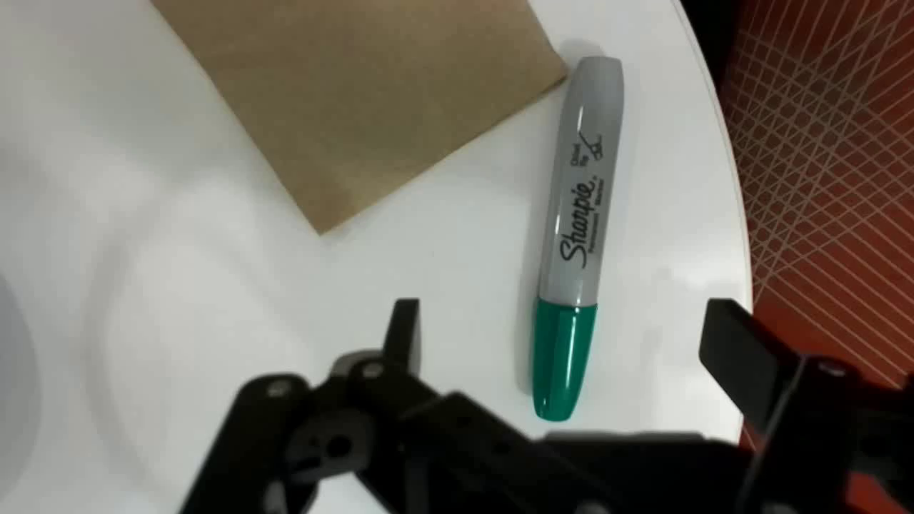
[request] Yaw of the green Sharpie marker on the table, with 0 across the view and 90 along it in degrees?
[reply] 86 degrees.
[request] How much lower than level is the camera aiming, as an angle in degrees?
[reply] 73 degrees.
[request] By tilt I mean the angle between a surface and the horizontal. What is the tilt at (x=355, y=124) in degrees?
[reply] 0 degrees.
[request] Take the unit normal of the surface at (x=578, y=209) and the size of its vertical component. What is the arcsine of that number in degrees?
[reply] 81 degrees.
